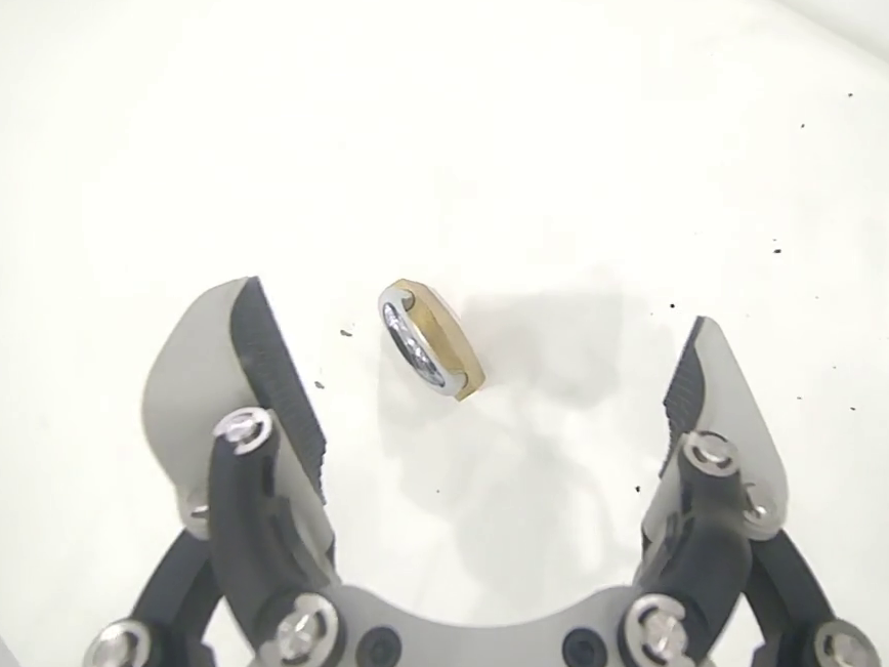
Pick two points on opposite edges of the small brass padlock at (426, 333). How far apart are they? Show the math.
Actual size ≈ 4.5 cm
Opposite edges: (394, 282), (466, 396)
Apparent size = √((466 - 394)² + (396 - 282)²) = 135 px
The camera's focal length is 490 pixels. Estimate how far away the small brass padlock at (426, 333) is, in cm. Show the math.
Depth = focal length × actual size / apparent size = 490 × 4.5 / 135 = 16.3 cm
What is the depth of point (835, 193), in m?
0.180
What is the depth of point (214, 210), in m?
0.200
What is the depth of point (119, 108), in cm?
20.4
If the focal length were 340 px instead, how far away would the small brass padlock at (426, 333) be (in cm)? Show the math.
Depth = focal length × actual size / apparent size = 340 × 4.5 / 135 = 11.3 cm
